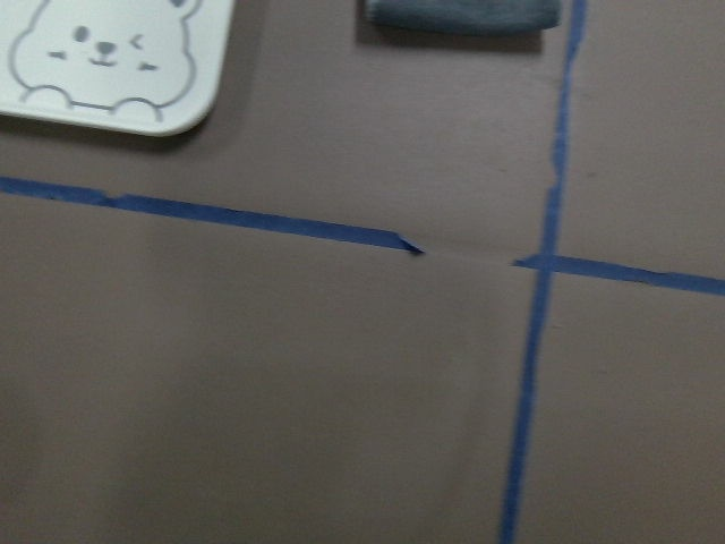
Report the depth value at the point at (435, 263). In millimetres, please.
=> I'd say 314 mm.
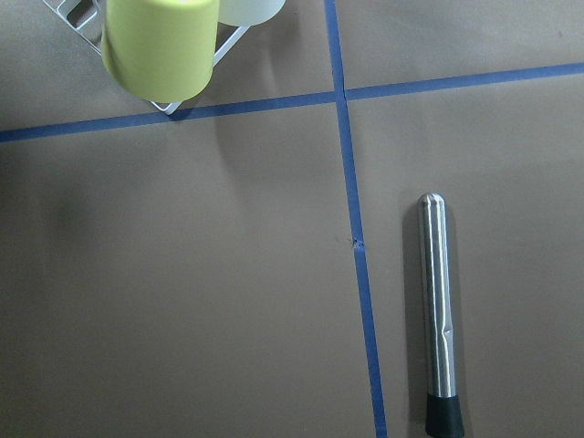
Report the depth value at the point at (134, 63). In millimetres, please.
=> I'd say 259 mm.
